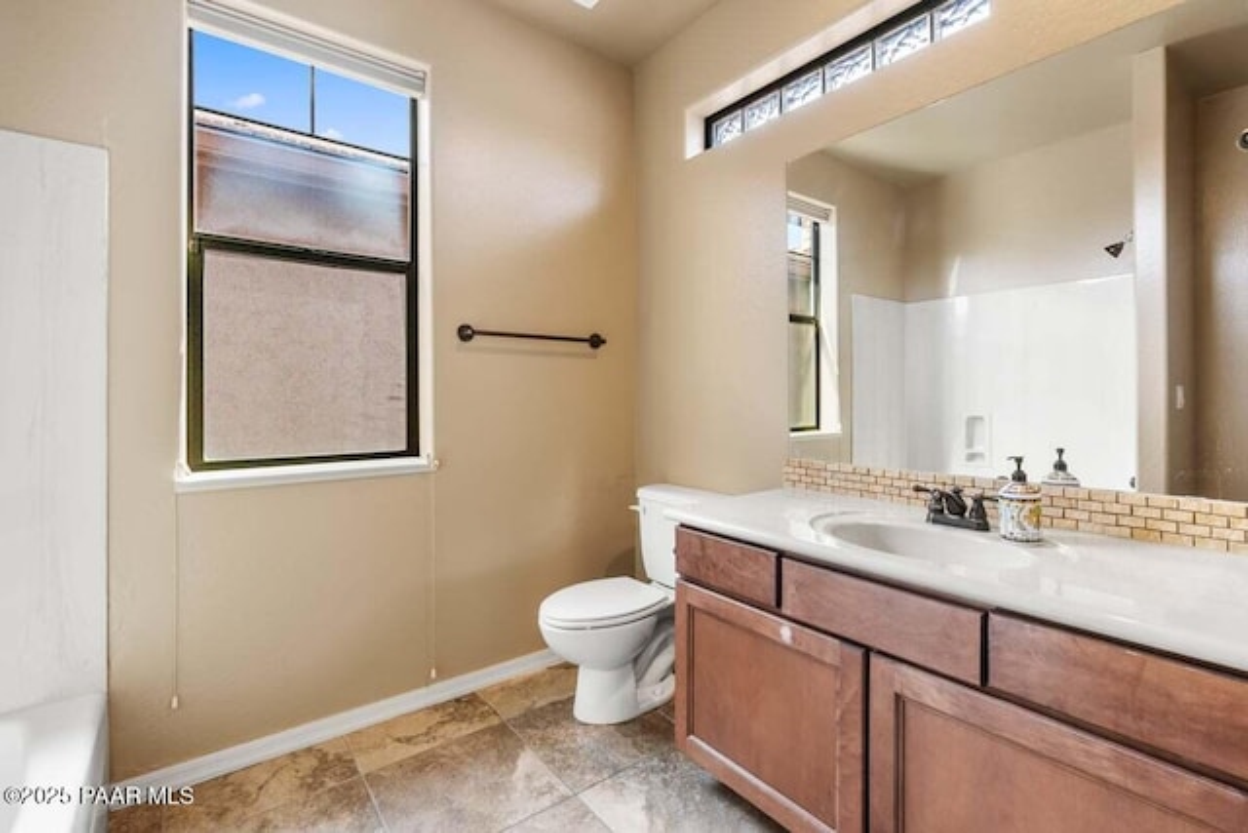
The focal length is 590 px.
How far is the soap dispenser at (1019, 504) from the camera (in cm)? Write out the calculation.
Opposite edges: (1017, 455), (1020, 542)
True size ~ 19.8 cm
Apparent size = sqrt((1020 - 1017)**2 + (542 - 455)**2) = 87 px
Depth = focal length * true size / apparent size = 590 * 19.8 / 87 = 134.3 cm
